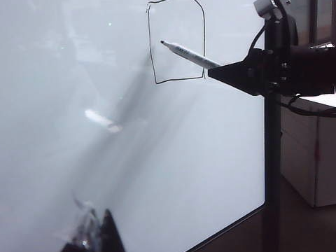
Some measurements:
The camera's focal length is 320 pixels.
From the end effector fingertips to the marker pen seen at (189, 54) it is 0.420 meters.
